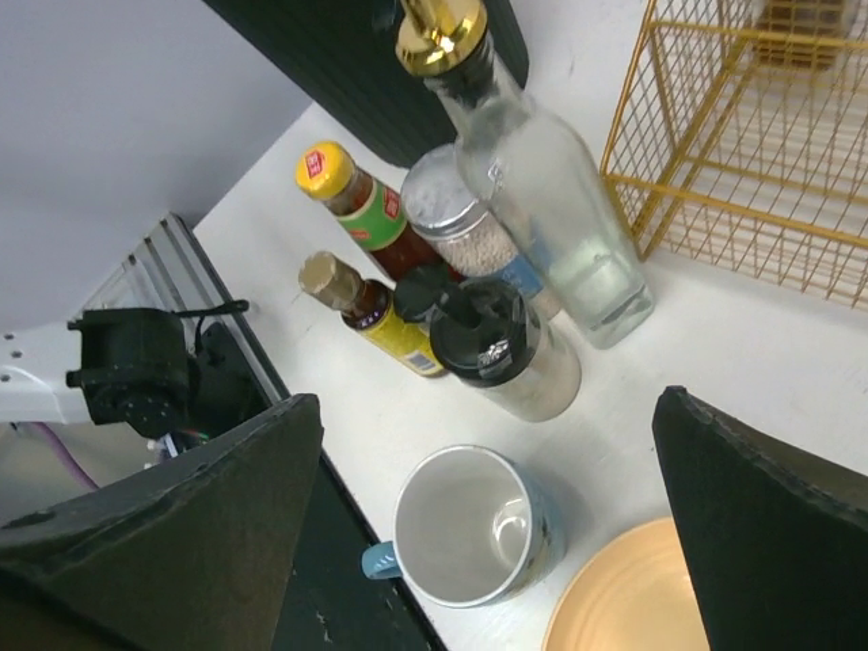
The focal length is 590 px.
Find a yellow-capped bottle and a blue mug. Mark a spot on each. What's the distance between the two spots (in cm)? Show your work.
Yellow-capped bottle: pixel (357, 297), depth ~ 35.8 cm
Blue mug: pixel (476, 545), depth ~ 36.9 cm
Offset in the image plane ~ 17.2 cm
Depth offset = 36.9 - 35.8 = 1.1 cm
Distance = sqrt(offset in the image plane**2 + depth offset**2) = sqrt(17.2**2 + 1.1**2) = 17.2 cm
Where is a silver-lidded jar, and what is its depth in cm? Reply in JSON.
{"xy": [453, 220], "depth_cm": 32.3}
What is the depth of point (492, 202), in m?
0.262
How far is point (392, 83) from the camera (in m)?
0.451
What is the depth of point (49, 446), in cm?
64.5
